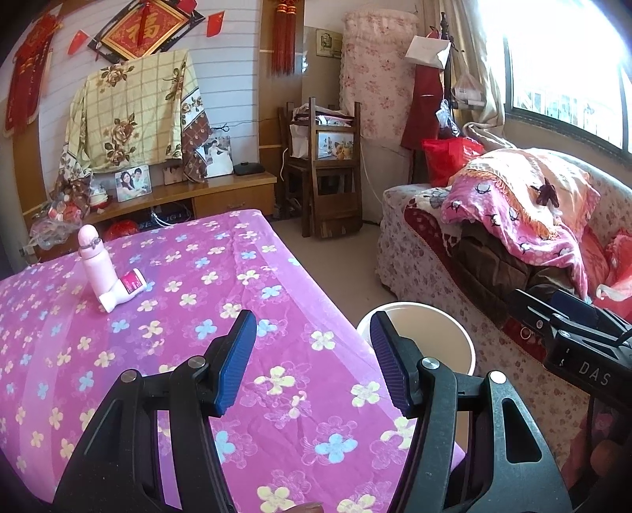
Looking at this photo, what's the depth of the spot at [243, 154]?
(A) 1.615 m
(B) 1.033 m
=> (A)
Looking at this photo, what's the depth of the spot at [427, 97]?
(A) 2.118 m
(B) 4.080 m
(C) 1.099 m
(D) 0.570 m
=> (C)
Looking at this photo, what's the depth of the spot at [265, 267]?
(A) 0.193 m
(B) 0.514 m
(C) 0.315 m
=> (B)
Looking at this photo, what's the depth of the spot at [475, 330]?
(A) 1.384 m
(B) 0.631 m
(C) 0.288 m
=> (B)
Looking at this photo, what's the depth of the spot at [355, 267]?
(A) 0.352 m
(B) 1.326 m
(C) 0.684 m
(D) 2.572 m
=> (B)
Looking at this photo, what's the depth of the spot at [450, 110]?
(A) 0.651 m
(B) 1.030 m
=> (B)
